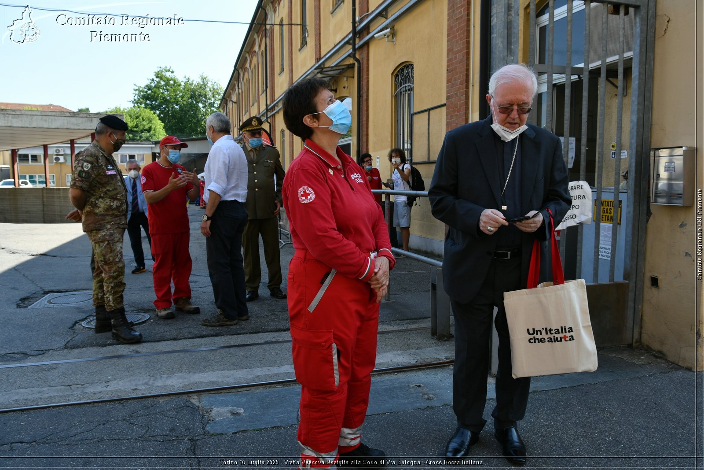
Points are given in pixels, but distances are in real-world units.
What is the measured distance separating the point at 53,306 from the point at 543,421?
5.36 meters

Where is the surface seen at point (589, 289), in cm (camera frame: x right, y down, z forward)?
(191, 44, 416)

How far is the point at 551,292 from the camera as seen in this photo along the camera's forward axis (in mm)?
2500

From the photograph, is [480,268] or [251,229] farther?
[251,229]

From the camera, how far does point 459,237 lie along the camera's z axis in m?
2.75

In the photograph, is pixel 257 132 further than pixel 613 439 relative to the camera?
Yes

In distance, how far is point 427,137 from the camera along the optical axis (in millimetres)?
9828

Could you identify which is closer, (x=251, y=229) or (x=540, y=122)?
(x=540, y=122)

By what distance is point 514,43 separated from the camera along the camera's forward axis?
357 centimetres

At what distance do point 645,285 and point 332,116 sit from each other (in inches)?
128

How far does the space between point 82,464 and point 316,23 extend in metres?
16.6

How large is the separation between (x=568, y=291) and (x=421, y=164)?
26.0 feet

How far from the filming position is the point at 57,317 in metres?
5.43

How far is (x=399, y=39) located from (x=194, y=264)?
623cm

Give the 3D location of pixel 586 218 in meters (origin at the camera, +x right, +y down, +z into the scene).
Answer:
(1.74, -0.12, 3.84)

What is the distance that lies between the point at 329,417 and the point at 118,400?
1.81m

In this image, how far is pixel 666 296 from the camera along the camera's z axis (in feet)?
13.3

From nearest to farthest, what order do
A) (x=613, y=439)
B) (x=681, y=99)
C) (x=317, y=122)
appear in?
(x=317, y=122), (x=613, y=439), (x=681, y=99)

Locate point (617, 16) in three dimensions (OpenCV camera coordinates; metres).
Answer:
(2.56, -2.10, 4.99)

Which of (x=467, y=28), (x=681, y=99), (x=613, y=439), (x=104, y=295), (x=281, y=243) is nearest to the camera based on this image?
(x=613, y=439)

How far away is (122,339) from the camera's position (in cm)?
461

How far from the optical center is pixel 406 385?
12.1 ft

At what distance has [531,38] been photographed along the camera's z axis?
144 inches
